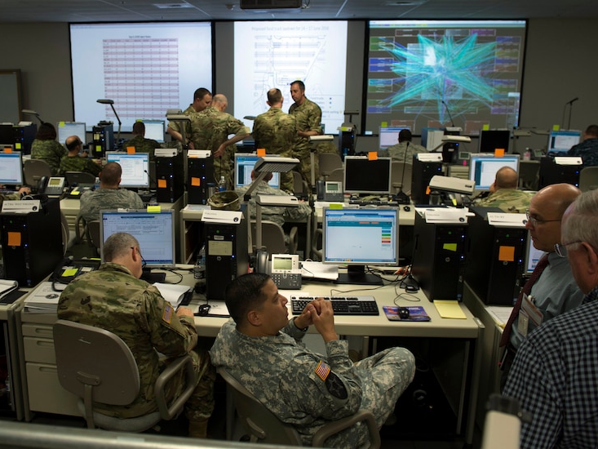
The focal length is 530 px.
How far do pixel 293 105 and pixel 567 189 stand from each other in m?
5.24

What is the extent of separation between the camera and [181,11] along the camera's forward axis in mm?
8177

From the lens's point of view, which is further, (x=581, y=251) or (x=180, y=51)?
(x=180, y=51)

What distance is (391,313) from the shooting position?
267 cm

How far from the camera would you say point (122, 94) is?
9.68 metres

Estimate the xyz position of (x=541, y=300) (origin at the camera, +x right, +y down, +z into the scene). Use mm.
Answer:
(877, 276, 1920)

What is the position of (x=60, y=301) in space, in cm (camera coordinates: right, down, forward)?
(-98, 32, 219)

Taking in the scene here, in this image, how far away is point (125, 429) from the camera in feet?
7.31

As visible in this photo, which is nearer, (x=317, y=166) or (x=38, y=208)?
(x=38, y=208)

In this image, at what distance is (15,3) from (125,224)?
597cm

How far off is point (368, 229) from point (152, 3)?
19.0ft

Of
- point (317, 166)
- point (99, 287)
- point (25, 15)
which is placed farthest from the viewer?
point (25, 15)

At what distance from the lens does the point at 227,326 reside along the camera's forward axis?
209 cm

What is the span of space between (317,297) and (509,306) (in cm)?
100

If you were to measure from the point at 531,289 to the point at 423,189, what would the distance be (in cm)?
313

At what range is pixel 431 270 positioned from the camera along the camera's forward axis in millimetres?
2836

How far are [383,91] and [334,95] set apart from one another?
0.86m

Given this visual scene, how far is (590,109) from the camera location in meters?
9.34

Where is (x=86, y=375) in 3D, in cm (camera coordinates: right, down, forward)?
(-86, 61, 216)

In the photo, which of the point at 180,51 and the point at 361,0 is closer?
the point at 361,0

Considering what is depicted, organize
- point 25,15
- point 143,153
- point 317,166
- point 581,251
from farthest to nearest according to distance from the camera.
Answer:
point 25,15
point 317,166
point 143,153
point 581,251

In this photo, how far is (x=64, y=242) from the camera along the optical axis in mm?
3910

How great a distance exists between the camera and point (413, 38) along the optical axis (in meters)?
9.06
